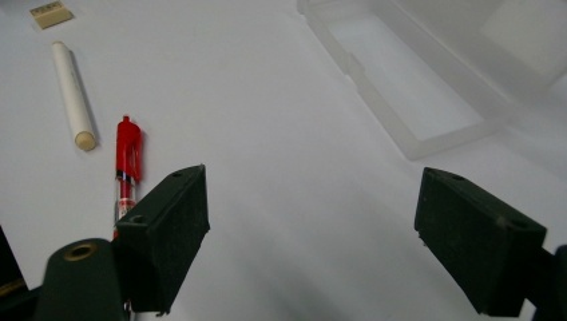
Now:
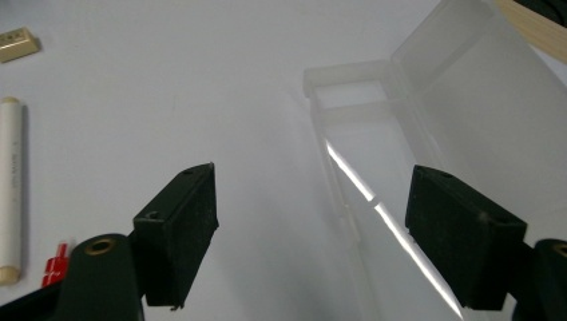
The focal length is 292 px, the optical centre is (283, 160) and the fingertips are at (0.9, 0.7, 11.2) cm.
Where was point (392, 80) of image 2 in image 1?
out of view
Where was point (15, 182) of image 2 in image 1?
[77, 87]
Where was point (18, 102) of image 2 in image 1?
[64, 44]
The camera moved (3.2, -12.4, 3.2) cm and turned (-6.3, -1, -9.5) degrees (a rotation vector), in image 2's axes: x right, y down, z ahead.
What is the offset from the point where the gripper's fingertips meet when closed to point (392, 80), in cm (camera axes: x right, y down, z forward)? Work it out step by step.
In image 1: out of view, so can't triangulate
Estimated depth ≈ 25.2 cm
Right of the camera = (x − centre x) × depth ÷ focal length = (392 − 283) × 25.2 ÷ 292 = 9.4 cm
Down from the camera = (y − centre y) × depth ÷ focal length = (80 − 160) × 25.2 ÷ 292 = -6.9 cm
From the fingertips = (right, down, depth) − fingertips = (9.4, -6.9, 25.2) − (0.9, 0.7, 11.2) = (8.5, -7.6, 14.0) cm
Would the fingertips close on that exact spot? no
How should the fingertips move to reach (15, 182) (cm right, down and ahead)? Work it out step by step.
In image 1: (77, 87)
Lens distortion: small
Corrected for the turn = (77, 87) rotated by (6.3, 1, 9.5) degrees = (94, 19)
Parallax in y = 19 − 182 = -163 px
Pixels from centre = 19 − 160 = -141 px
Depth = (focal length × move down − pixels from centre × move ahead) ÷ parallax = (292 × (-12.4) − (-141) × 3.2) ÷ (-163) = (-3620.8 − (-451.2)) ÷ (-163) = -3169.6 ÷ (-163) = 19.4 cm
Right of the camera ≈ -18.0 cm
Down from the camera ≈ 1.5 cm
From the fingertips = (right, down, depth) − fingertips = (-18.0, 1.5, 19.4) − (0.9, 0.7, 11.2) = (-18.9, 0.8, 8.2) cm
Would the fingertips close on that exact spot? no
